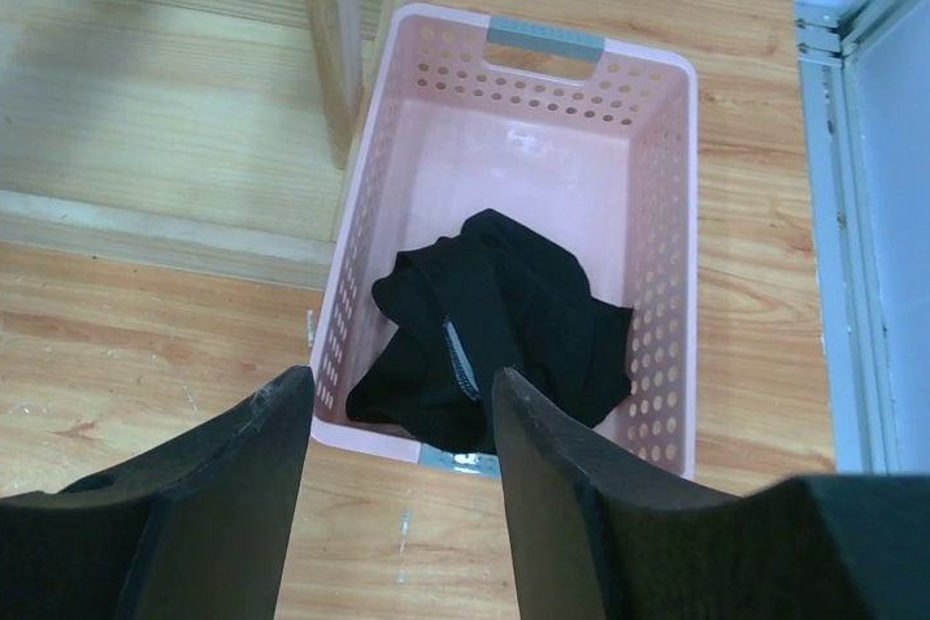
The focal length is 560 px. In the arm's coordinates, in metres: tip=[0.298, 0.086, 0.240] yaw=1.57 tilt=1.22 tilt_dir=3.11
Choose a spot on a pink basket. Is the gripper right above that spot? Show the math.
Pink basket: at (565, 152)
Going straight down, the gripper lands at: (392, 446)
Offset right in the image ≈ 0.135 m
Offset up in the image ≈ 0.238 m
Image right, in the arm's axes = (cos(yaw), sin(yaw)) = (cos(1.57), sin(1.57)) = (0.001, 1.000)
Image up, in the arm's axes = (-sin(yaw), cos(yaw)) = (-1.000, 0.001)
Move = offset right · image right + offset up · image up = 0.135 · (0.001, 1.000) + 0.238 · (-1.000, 0.001) = (-0.238, 0.135) m
Target = tip + move = (0.298, 0.086) + (-0.238, 0.135) = (0.060, 0.221) m
Length of the move = √((-0.238)² + 0.135²) = 0.274 m
Lined up (within 0.02 m)? 0.274 ≥ 0.02, so no
